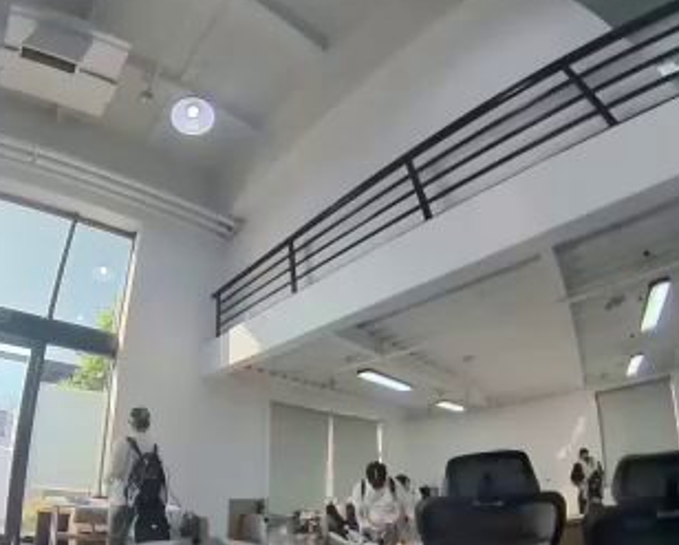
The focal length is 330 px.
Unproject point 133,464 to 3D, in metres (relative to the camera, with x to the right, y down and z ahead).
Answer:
(-1.426, 1.363, 1.792)

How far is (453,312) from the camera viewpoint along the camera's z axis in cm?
357.2

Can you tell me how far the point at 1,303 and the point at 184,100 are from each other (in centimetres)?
330.9

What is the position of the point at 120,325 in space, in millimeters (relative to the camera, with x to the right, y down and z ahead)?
(-2749, 559, 3595)

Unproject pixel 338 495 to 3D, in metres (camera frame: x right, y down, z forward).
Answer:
(0.250, 4.002, 5.419)

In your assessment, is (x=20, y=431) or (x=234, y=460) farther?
(x=234, y=460)

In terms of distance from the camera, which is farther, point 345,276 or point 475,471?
point 345,276

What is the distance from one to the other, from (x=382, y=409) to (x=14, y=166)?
8.01 metres

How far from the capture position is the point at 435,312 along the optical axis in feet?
11.66

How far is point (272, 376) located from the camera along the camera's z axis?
5106mm

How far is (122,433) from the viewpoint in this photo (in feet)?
9.42

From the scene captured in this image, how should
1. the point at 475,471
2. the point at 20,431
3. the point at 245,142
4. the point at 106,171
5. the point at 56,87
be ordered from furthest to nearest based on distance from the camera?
the point at 245,142
the point at 106,171
the point at 56,87
the point at 20,431
the point at 475,471

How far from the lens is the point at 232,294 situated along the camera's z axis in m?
4.56

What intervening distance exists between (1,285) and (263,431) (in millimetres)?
4221

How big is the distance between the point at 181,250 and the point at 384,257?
3275 millimetres

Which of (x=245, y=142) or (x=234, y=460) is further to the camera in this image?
(x=245, y=142)

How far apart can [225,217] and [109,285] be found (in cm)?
209.2

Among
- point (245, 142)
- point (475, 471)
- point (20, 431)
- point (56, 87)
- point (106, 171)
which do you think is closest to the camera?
point (475, 471)

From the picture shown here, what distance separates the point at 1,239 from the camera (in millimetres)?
2866

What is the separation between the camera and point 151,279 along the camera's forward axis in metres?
4.13

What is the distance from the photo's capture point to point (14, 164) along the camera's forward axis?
3.07m

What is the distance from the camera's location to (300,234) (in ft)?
13.09

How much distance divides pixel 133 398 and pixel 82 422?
710 millimetres
